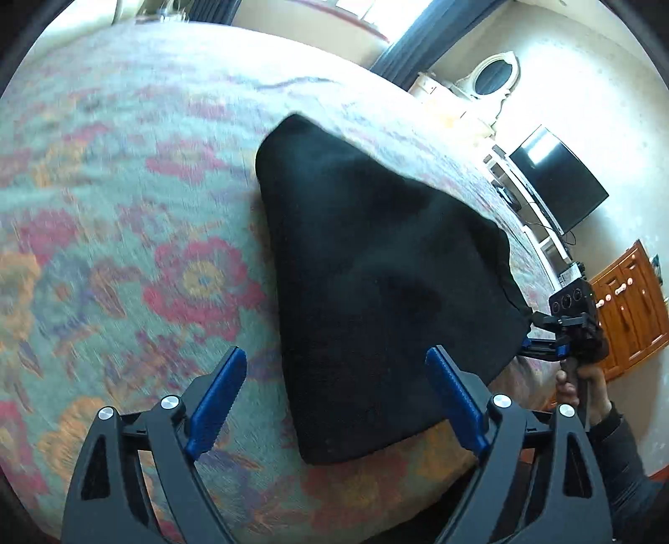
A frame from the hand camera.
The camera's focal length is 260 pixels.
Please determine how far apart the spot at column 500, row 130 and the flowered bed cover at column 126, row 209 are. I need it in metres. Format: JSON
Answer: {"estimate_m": 2.922}
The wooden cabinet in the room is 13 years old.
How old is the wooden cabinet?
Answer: 13 years old
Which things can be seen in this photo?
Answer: There is a bed with a patterned cover, a folded black cloth item, a television, a white stand, an oval mirror, a wooden cabinet, a curtain, a window, and a person's hand holding a gripper device.
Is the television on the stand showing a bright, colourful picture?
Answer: No, its screen is dark apart from a reflection of light.
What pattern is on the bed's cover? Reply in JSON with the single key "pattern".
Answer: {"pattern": "floral"}
